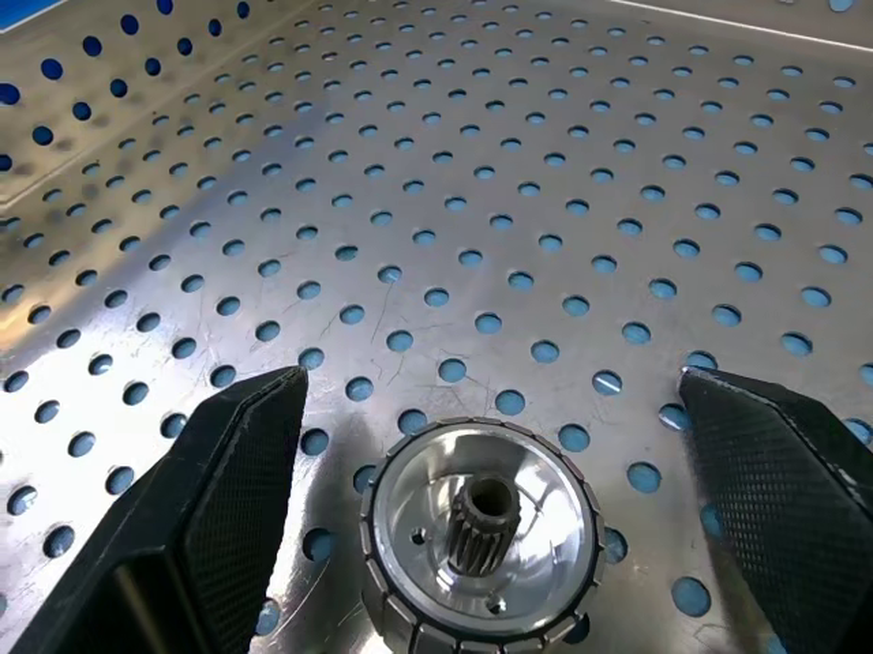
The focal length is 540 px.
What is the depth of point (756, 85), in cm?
16.8
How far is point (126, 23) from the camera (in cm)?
17.8
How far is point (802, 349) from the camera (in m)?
0.115
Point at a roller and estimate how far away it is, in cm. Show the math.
Position in the image: (479, 534)
Edge pixels: (360, 536), (602, 536)
Size in the image = 602 − 360 = 242 px
True size ≈ 3.6 cm
Distance = focal length × true size / size in the image = 540 × 3.6 / 242 = 8.0 cm
